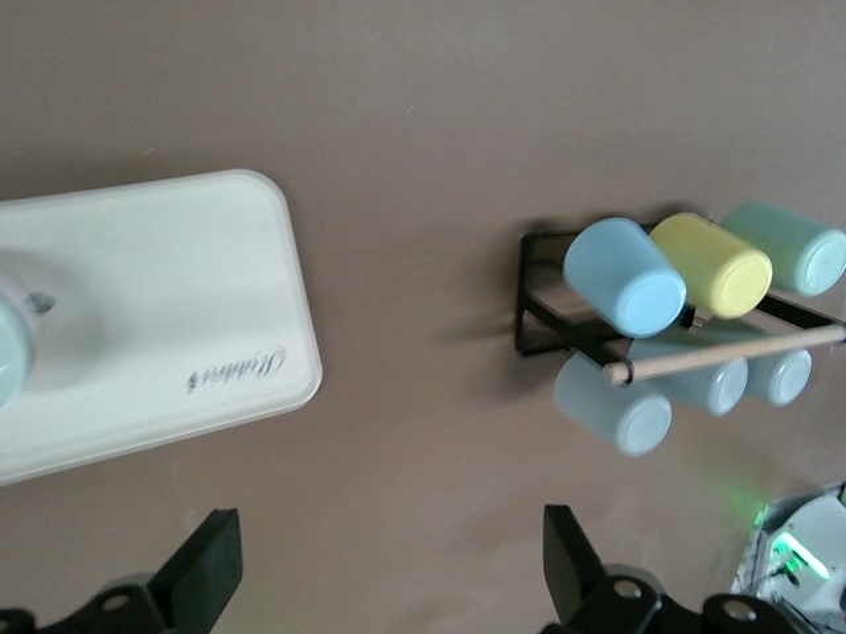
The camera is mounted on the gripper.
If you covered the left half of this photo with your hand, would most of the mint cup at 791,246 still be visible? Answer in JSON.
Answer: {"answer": "yes"}
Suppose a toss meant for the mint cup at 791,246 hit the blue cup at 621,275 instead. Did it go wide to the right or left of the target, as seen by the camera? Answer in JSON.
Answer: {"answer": "left"}
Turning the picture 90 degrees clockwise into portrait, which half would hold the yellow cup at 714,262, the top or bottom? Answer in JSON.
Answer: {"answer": "bottom"}
